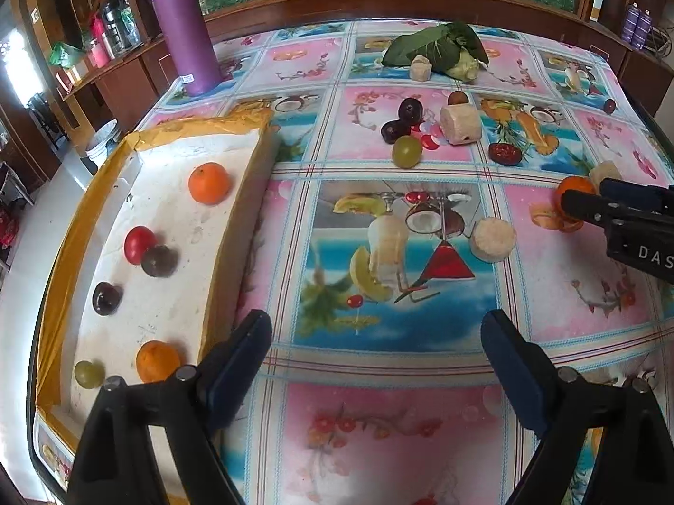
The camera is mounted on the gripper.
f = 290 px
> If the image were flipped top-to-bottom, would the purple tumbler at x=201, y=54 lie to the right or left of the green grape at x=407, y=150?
left
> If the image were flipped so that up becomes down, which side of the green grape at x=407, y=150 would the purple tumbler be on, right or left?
left
